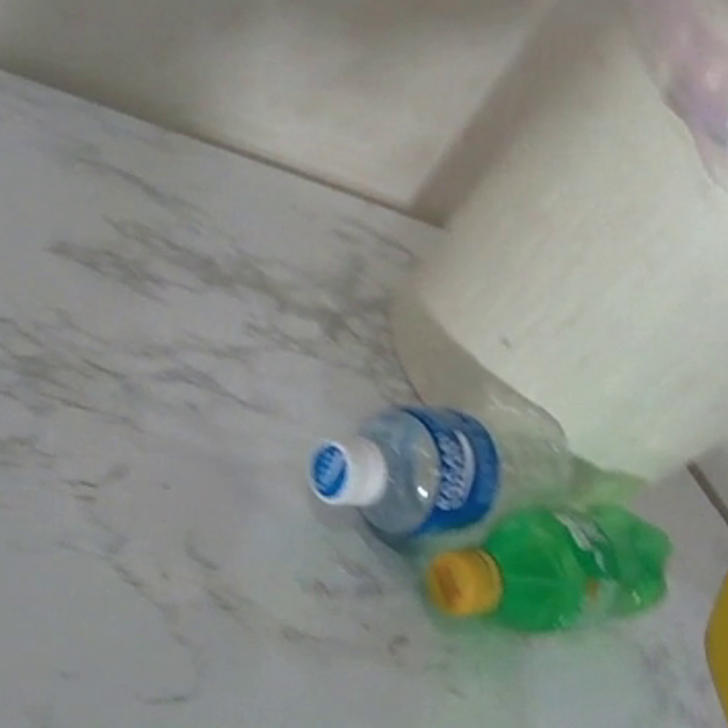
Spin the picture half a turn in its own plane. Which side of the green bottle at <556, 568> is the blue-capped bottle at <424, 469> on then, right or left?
right
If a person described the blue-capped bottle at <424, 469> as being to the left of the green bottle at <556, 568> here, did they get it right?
yes
